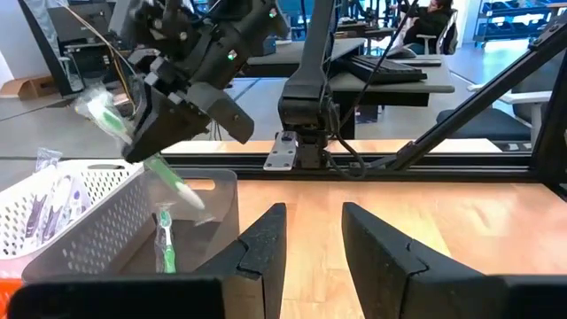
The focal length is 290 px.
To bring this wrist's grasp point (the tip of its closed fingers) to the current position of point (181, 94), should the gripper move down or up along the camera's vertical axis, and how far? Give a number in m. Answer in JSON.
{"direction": "up", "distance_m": 0.081}

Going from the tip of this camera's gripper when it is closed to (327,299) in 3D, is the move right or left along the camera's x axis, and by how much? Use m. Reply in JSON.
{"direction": "right", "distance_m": 0.031}

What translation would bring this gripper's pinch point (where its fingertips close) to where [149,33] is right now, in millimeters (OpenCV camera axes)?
(-117, -120, 112)

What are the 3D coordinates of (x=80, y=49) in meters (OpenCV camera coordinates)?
(-2.680, -1.475, 3.695)

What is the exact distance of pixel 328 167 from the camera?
492mm

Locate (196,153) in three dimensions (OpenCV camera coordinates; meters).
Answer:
(-0.183, -0.018, 0.585)

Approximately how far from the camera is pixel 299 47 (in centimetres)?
106.1

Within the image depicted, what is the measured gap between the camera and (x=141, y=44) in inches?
8.76

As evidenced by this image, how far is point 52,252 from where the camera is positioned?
0.260 m

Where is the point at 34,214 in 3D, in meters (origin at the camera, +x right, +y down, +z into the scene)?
(-0.317, 0.066, 0.357)

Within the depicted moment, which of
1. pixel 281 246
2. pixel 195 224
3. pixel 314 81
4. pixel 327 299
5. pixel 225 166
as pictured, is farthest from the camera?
pixel 225 166

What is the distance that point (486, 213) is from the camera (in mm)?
379

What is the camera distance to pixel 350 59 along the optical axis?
3.033 feet

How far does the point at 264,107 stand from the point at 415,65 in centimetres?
299.5

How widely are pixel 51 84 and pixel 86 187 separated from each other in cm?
615.1

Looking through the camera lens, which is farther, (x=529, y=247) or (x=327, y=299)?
(x=529, y=247)

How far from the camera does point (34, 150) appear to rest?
3.068 meters

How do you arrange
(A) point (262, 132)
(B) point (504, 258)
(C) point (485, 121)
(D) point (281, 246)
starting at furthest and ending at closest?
1. (A) point (262, 132)
2. (C) point (485, 121)
3. (B) point (504, 258)
4. (D) point (281, 246)

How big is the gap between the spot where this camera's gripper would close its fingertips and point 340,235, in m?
0.273

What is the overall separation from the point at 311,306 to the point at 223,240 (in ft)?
0.394

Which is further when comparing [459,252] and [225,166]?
[225,166]

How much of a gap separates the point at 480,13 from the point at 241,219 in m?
5.753

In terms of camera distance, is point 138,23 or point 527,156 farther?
point 527,156

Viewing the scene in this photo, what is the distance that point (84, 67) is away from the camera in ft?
12.527

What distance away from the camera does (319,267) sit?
0.321 meters

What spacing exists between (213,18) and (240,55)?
4.1 centimetres

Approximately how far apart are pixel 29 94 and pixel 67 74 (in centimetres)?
113.3
